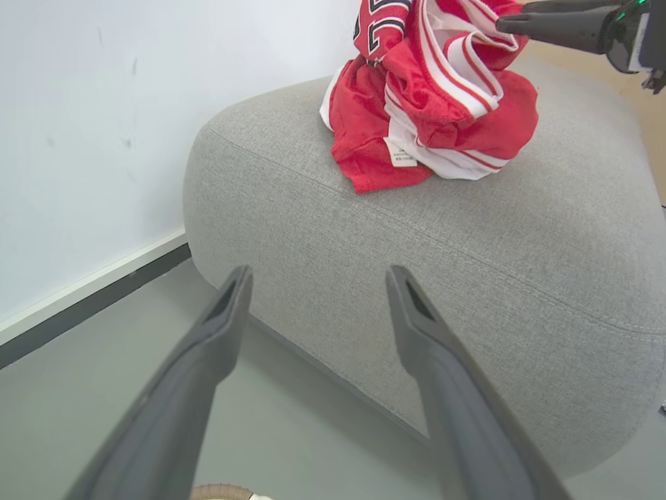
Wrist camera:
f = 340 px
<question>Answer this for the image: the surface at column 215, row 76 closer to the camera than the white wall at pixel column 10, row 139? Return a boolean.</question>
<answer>False</answer>
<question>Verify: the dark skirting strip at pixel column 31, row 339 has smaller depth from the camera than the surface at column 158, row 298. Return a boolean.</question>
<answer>True</answer>
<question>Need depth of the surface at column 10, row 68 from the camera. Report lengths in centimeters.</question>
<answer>31.8 cm.</answer>
